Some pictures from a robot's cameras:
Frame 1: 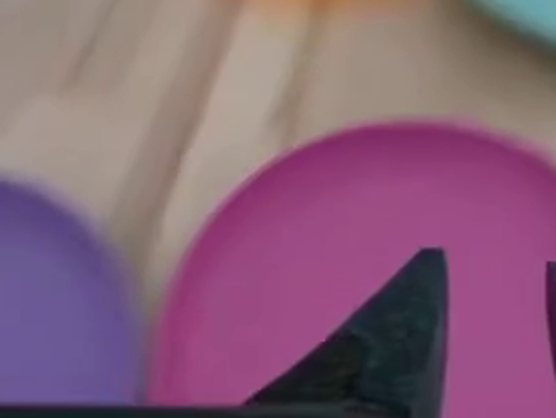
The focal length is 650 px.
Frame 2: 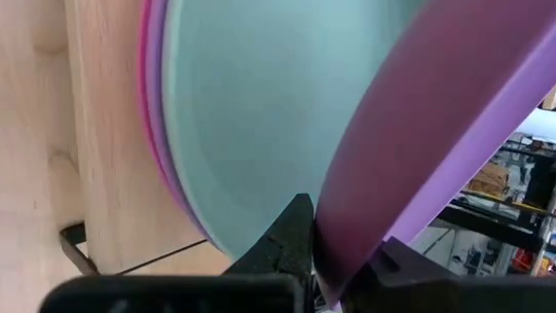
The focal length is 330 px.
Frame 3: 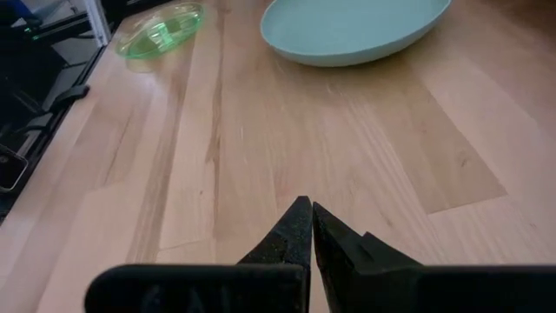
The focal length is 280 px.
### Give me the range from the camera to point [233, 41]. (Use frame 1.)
Looking through the camera, point [233, 41] is about 35.4 cm away.

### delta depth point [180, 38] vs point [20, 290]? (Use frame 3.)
Along the optical axis, point [180, 38] is offset behind point [20, 290] by 21.3 cm.

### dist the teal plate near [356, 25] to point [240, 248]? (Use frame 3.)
Going straight from the teal plate near [356, 25] to point [240, 248] covers 26.8 cm.

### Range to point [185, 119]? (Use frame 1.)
Point [185, 119] is at a depth of 33.4 cm.

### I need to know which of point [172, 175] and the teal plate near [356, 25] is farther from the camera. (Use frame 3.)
Between point [172, 175] and the teal plate near [356, 25], the one lying at greater depth is the teal plate near [356, 25].

